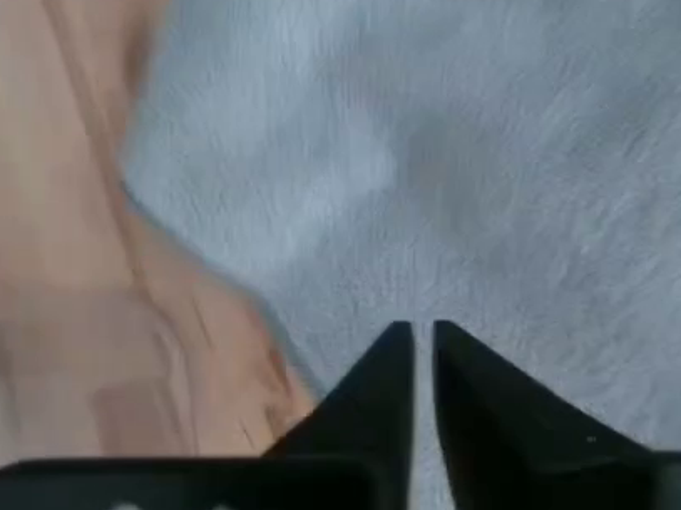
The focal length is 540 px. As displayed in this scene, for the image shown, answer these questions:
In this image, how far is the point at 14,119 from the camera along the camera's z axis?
8.06 inches

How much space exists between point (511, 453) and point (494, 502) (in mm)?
11

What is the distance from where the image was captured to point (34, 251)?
211mm

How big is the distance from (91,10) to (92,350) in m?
0.12

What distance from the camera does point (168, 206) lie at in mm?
185

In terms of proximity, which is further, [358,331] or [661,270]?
[358,331]

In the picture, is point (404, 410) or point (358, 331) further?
point (358, 331)

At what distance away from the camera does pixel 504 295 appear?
0.15 metres

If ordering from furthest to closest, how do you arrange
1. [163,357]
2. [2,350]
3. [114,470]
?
[2,350]
[163,357]
[114,470]

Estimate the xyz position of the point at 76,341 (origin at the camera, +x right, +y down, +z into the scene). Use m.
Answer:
(-0.099, 0.033, 0.210)

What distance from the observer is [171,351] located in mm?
193

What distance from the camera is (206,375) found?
0.621 ft

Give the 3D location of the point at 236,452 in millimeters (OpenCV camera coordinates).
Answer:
(-35, 68, 189)

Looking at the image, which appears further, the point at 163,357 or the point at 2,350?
the point at 2,350

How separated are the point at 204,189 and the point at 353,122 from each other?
0.180 ft

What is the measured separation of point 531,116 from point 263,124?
0.257 ft

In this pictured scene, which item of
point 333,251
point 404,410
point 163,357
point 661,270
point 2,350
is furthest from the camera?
point 2,350

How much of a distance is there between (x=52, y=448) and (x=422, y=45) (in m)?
0.21

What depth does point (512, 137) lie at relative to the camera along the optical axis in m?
0.14

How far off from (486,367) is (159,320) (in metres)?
0.14

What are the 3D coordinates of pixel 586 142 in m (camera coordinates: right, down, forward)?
(0.062, -0.028, 0.134)

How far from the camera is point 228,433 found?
0.621ft

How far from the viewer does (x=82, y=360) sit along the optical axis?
0.688 feet
